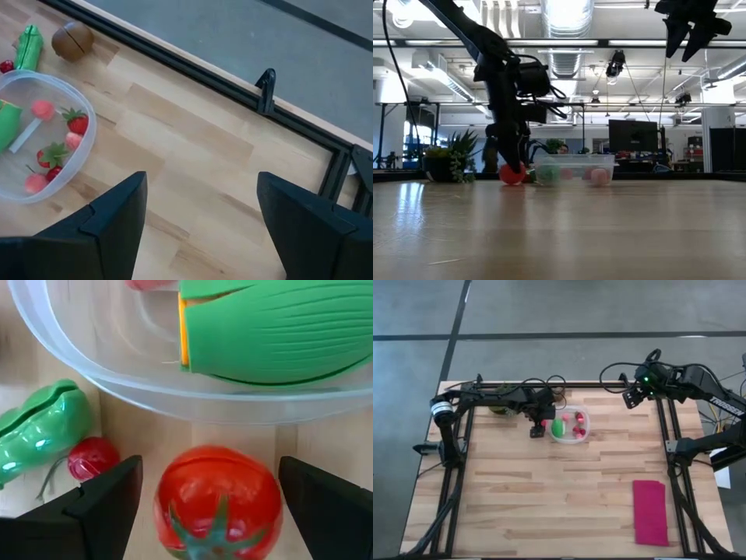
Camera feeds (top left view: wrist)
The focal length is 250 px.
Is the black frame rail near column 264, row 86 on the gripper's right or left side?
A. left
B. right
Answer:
B. right
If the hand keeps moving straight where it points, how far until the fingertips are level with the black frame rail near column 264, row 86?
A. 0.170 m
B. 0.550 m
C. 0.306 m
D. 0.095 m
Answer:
C. 0.306 m
